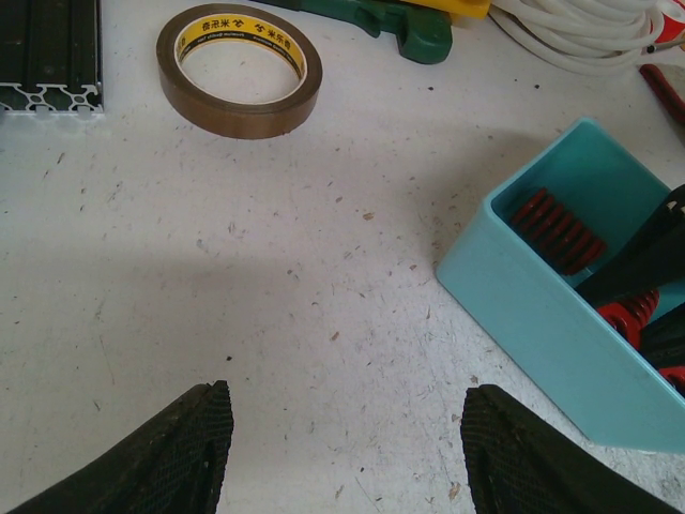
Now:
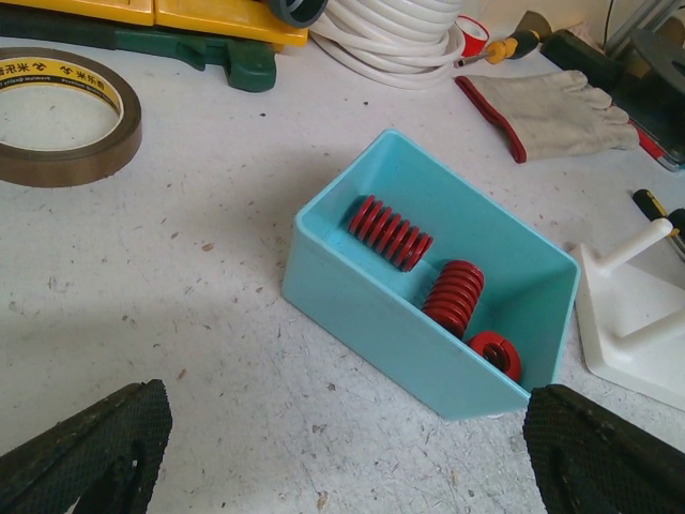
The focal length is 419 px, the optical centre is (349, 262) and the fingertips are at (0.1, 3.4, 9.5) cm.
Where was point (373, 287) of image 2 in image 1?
[550, 282]
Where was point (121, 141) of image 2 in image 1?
[303, 102]
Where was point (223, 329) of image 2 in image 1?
[376, 300]
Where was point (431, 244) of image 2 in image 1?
[604, 250]
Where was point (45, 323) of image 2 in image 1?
[223, 264]
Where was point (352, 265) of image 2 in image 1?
[535, 258]
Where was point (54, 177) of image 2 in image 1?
[240, 128]
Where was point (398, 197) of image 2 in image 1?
[574, 194]
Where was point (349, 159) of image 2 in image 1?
[514, 145]
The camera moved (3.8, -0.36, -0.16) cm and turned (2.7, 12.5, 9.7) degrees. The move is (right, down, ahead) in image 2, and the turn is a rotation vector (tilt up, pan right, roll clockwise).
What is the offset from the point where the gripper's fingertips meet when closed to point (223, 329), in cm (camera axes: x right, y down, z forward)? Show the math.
Same point in image 1: (376, 300)
Lens distortion: small
Corrected for the turn = (376, 300) rotated by (-2.7, -12.5, -9.7) degrees = (292, 323)
Parallax in x = 292 - 223 = 69 px
Pixels from centre = 292 - 349 = -57 px
Depth = (focal length * move right - pixels from centre * move ahead) / parallax = (419 * 3.8 - (-57) * (-0.16)) / 69 = (1592.2 - 9.12) / 69 = 1583.08 / 69 = 22.9 cm
Right of the camera = (x - centre x) * depth / focal length = (223 - 349) * 22.9 / 419 = -6.9 cm
Down from the camera = (y - centre y) * depth / focal length = (329 - 262) * 22.9 / 419 = 3.7 cm
Offset = (right, down, depth) - fingertips = (-6.9, 3.7, 22.9) - (0.1, 3.4, 9.5) = (-7.0, 0.3, 13.4) cm
Between the fingers? no
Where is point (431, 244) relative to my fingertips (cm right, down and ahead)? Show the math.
Same point in image 1: (604, 250)
Lens distortion: small
Corrected for the turn = (604, 250) rotated by (-2.7, -12.5, -9.7) degrees = (488, 239)
Parallax in x = 488 - 431 = 57 px
Pixels from centre = 488 - 349 = 139 px
Depth = (focal length * move right - pixels from centre * move ahead) / parallax = (419 * 3.8 - 139 * (-0.16)) / 57 = (1592.2 - (-22.24)) / 57 = 1614.44 / 57 = 28.3 cm
Right of the camera = (x - centre x) * depth / focal length = (431 - 349) * 28.3 / 419 = 5.5 cm
Down from the camera = (y - centre y) * depth / focal length = (244 - 262) * 28.3 / 419 = -1.2 cm
Offset = (right, down, depth) - fingertips = (5.5, -1.2, 28.3) - (0.1, 3.4, 9.5) = (5.4, -4.6, 18.8) cm
Between the fingers? no
